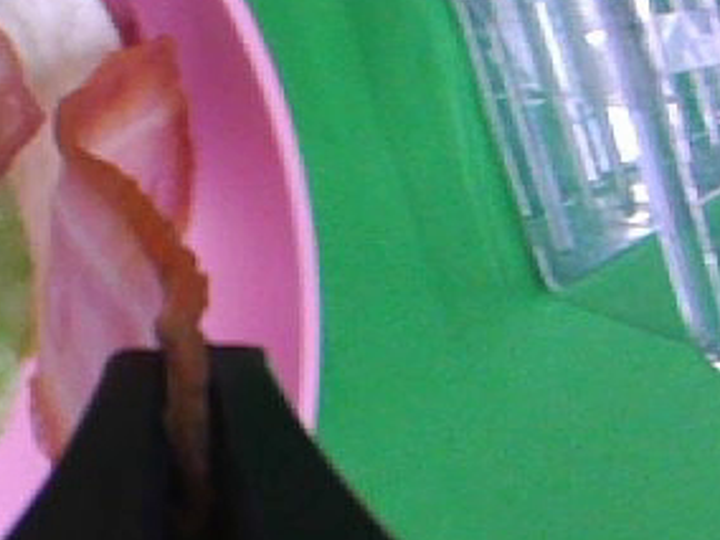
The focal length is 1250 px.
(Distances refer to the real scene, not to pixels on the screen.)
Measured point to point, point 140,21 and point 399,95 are 3.0 inches apart.
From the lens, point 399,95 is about 10.3 inches away.
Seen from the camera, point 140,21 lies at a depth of 7.9 inches.
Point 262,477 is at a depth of 3.7 inches.
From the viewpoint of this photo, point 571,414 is 11.9 inches away.
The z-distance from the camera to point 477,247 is 11.0 inches.
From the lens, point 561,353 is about 11.8 inches away.
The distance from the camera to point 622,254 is 11.7 inches.
